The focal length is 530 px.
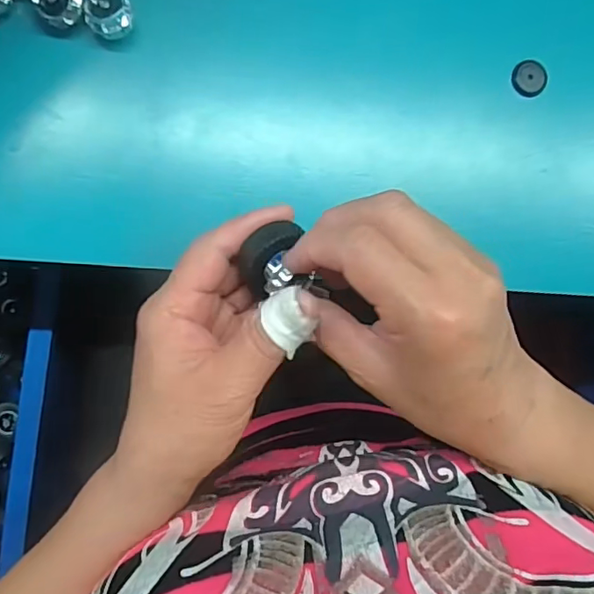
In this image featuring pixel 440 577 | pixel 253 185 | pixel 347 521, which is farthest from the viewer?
pixel 253 185

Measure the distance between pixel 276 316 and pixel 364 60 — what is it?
0.186 metres

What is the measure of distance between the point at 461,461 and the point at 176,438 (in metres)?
0.138

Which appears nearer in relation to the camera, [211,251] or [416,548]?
[416,548]

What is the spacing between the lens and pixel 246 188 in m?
0.301

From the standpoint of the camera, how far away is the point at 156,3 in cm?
30.0

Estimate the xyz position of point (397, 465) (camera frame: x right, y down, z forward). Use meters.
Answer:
(0.050, 0.084, 0.264)

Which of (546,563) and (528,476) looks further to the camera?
(528,476)

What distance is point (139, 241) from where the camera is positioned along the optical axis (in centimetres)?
34.6

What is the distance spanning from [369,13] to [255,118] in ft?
0.327

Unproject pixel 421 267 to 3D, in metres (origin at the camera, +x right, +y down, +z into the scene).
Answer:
(0.047, -0.011, 0.198)

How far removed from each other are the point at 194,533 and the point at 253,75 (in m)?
0.245

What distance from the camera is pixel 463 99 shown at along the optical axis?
32.5 centimetres

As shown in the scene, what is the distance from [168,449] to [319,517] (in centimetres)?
7.6

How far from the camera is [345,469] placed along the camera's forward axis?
0.883ft

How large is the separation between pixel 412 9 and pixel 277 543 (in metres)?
0.314

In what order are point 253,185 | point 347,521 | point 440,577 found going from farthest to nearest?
point 253,185 > point 347,521 > point 440,577

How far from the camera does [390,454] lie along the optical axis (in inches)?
11.01

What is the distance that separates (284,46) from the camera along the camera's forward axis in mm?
313

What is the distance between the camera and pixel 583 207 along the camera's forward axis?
12.87 inches

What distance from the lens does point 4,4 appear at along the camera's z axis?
0.936ft

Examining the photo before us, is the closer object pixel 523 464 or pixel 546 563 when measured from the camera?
pixel 546 563

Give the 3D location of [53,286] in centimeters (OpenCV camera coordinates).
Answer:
(-18.6, -0.8, 41.5)
